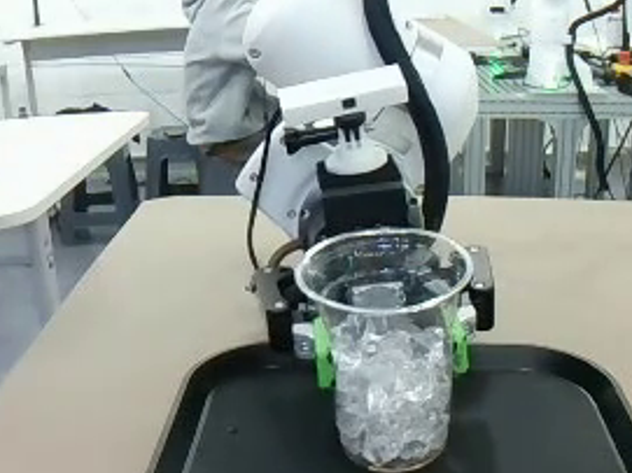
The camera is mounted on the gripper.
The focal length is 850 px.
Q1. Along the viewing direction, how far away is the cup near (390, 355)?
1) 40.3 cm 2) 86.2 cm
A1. 1

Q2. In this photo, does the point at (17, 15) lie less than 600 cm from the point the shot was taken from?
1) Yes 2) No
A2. 1

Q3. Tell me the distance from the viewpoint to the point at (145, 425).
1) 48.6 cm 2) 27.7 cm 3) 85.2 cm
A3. 1

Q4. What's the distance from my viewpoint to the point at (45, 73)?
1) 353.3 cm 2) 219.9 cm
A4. 1

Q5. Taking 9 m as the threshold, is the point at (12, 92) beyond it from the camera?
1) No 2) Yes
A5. 1

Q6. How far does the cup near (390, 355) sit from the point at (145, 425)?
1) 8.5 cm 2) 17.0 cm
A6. 2

